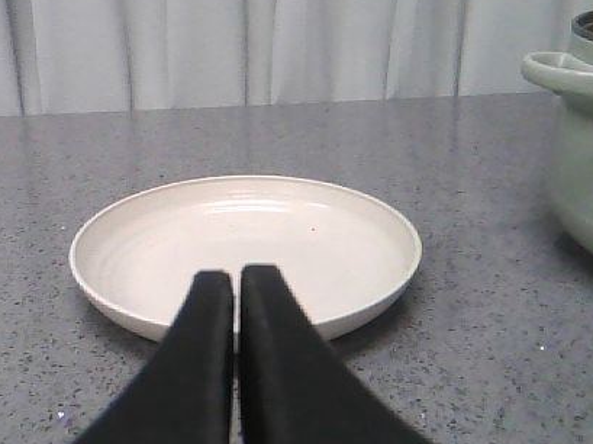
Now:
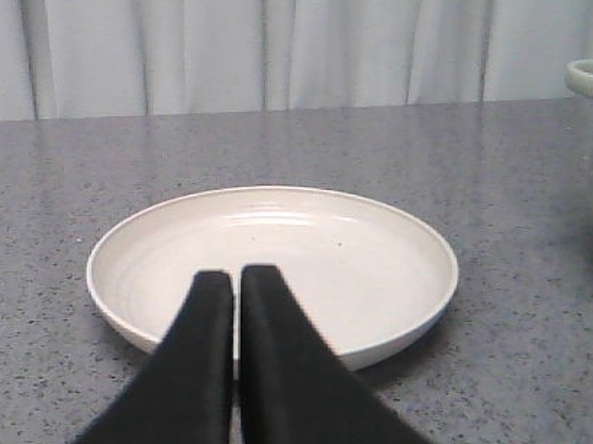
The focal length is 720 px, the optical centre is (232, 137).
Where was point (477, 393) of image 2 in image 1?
[435, 363]
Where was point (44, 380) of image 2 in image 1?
[29, 356]
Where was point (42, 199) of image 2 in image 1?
[28, 190]
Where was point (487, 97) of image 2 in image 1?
[462, 92]
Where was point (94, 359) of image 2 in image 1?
[77, 336]
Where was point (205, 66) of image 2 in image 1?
[188, 62]
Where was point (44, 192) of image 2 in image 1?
[30, 183]
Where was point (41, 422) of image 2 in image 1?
[26, 393]
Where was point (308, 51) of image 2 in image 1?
[288, 47]
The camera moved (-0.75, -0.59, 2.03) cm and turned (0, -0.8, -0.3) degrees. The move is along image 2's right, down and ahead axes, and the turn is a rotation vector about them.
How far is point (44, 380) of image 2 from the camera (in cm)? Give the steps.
Match in image 1: (29, 356)
Lens distortion: small
Corrected for the turn = (29, 356) rotated by (0, 0.8, 0.3) degrees = (39, 354)
Disparity in y = 354 - 380 = -26 px
Pixels from centre = 354 - 137 = 217 px
Depth = (focal length * move down - pixels from centre * move ahead) / disparity = (720 * (-0.59) - 217 * 2.03) / (-26) = (-424.8 - 440.51) / (-26) = -865.31 / (-26) = 33.3 cm
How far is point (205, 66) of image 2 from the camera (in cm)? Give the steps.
Match in image 1: (188, 62)
Lens distortion: small
Corrected for the turn = (188, 62) rotated by (0, 0.8, 0.3) degrees = (198, 62)
Disparity in x = 198 - 205 = -7 px, too small to triangulate
Estimated depth ~ 77.9 cm
